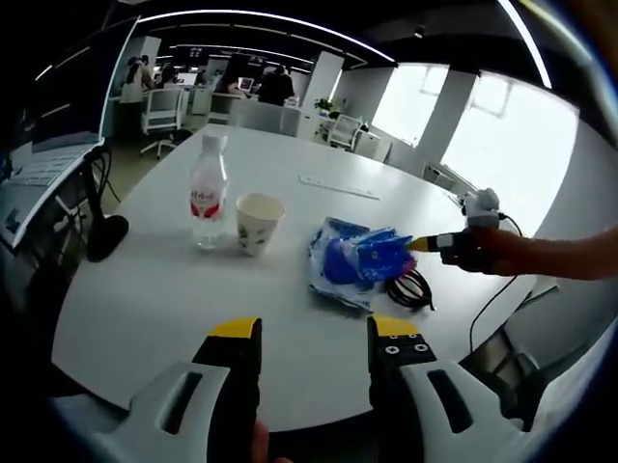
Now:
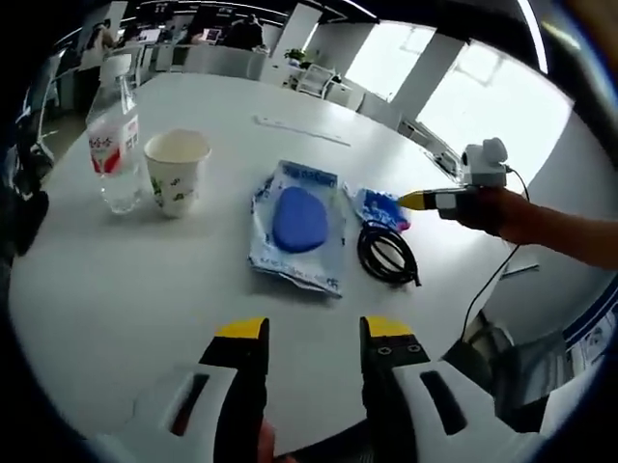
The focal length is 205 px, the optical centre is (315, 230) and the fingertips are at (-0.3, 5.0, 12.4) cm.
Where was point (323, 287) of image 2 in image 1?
[361, 305]
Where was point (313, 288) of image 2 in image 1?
[354, 306]
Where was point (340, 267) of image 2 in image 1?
[372, 294]
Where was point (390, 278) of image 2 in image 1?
[410, 304]
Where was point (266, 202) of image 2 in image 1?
[318, 248]
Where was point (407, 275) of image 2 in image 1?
[423, 301]
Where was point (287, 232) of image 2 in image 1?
[335, 270]
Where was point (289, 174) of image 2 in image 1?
[333, 227]
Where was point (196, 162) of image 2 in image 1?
[277, 220]
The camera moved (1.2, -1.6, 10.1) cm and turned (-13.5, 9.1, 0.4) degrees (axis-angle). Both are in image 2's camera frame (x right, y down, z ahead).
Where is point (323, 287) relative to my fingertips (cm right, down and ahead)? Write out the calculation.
In image 1: (361, 305)
Lens distortion: too large to triangulate
Estimated depth ≈ 19.7 cm
Right of the camera ≈ 0.9 cm
Down from the camera ≈ 5.6 cm
From the fingertips = (right, down, depth) − fingertips = (0.9, 5.6, 19.7) − (-0.3, 5.0, 12.4) = (1.2, 0.6, 7.3) cm
Between the fingers? no
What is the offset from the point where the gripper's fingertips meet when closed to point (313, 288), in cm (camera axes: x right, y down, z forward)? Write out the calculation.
In image 1: (354, 306)
Lens distortion: too large to triangulate
Estimated depth ≈ 19.1 cm
Right of the camera ≈ -0.2 cm
Down from the camera ≈ 5.6 cm
From the fingertips = (right, down, depth) − fingertips = (-0.2, 5.6, 19.1) − (-0.3, 5.0, 12.4) = (0.1, 0.6, 6.7) cm
Between the fingers? no
